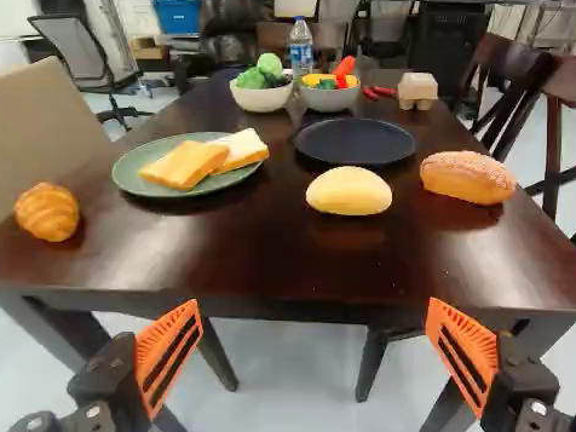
1. how far away is the green plate at pixel (x=132, y=172) from the croissant at pixel (x=47, y=212)
Give it in inches. A rough figure will do. Leave out the unit.
7
2. Compute the depth of the sprinkled loaf at pixel (x=467, y=177) in camera coordinates. Give it in inches. A rough figure will do. Leave out the unit.
16
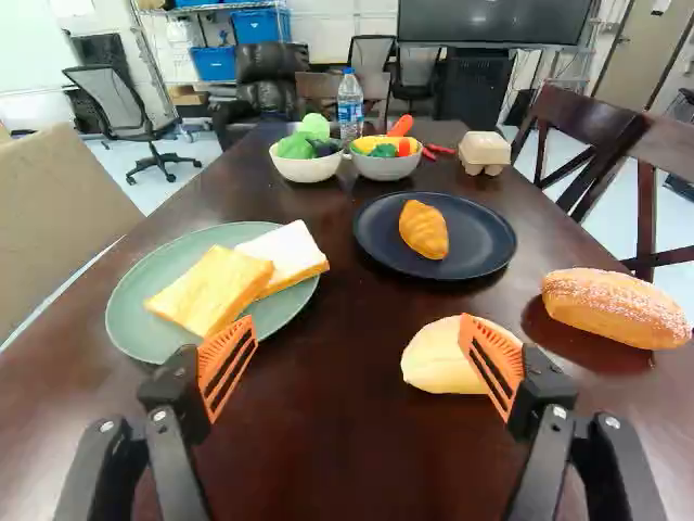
3. how far away is the bottle at pixel (x=349, y=106) from the pale roll at pixel (x=434, y=361)
Give it in inches. A rough figure will do. Leave out the unit.
25
4. Compute the depth of the egg carton at pixel (x=484, y=152) in camera coordinates. Give it in inches. A rough figure will do. Leave out the unit.
23
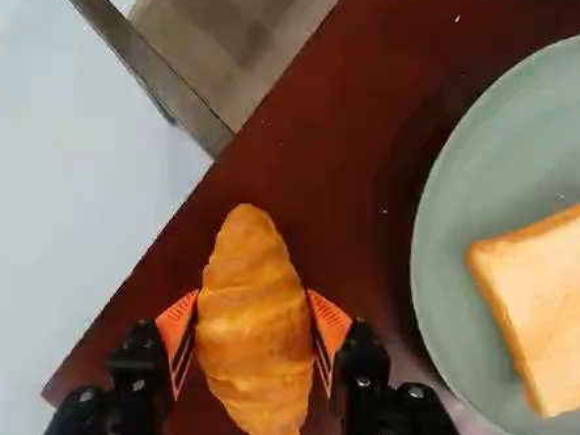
5. how far away is the green plate at pixel (x=448, y=321) from the croissant at pixel (x=254, y=357)
Give it in inches. A rough figure will do. Leave out the unit.
5
6. Compute the depth of the croissant at pixel (x=254, y=357) in camera coordinates. Give it in inches. A rough figure will do. Leave out the unit.
6
